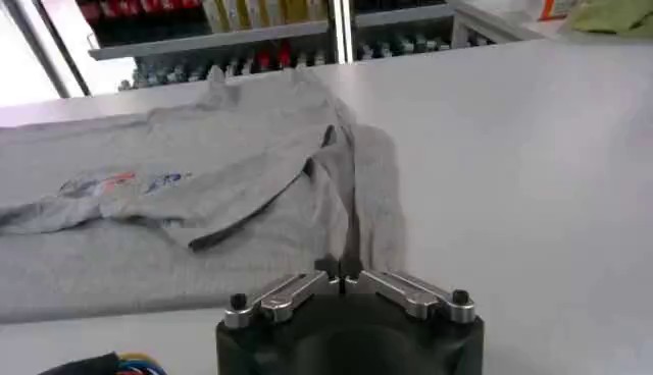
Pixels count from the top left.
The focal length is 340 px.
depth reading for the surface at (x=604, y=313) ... 19.0cm
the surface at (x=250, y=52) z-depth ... 140.4cm
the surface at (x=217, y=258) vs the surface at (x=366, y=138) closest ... the surface at (x=217, y=258)
